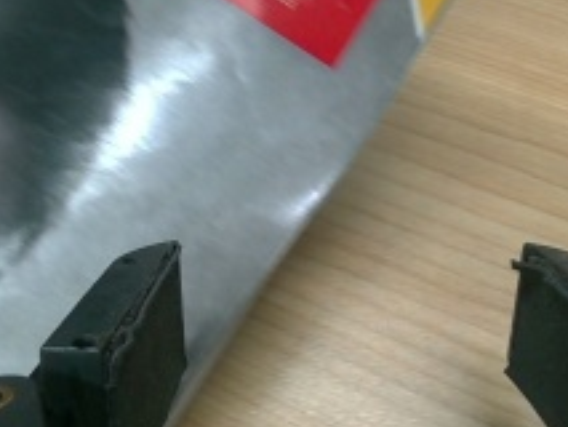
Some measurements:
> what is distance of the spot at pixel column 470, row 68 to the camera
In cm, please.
16.6 centimeters
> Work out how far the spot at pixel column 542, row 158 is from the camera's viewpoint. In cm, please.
14.6 centimeters
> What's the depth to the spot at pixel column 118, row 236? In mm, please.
112 millimeters
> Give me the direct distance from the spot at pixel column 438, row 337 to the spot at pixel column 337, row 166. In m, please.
0.043 meters
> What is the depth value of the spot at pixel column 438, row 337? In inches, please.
4.9 inches
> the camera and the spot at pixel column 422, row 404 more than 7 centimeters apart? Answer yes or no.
yes
